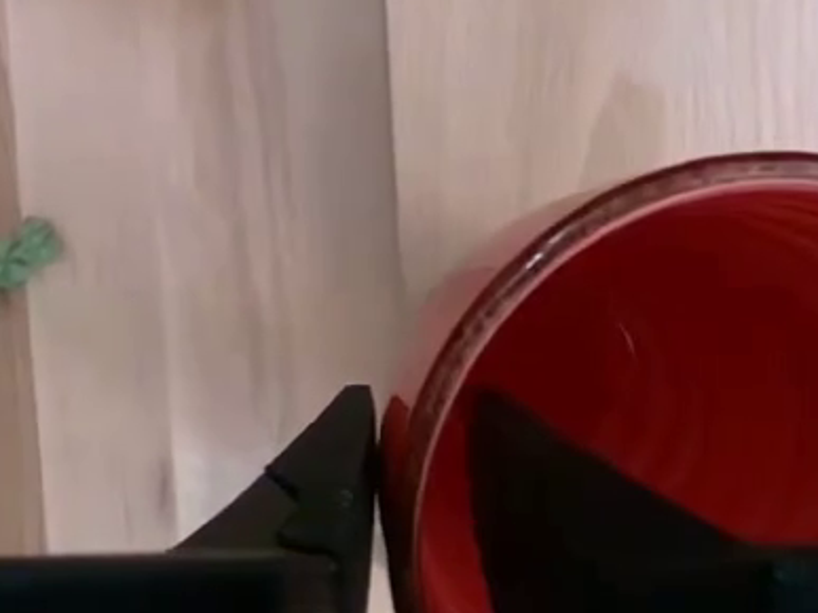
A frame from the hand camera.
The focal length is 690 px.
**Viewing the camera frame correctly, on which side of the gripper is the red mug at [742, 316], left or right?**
right

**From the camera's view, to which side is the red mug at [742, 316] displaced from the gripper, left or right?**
right

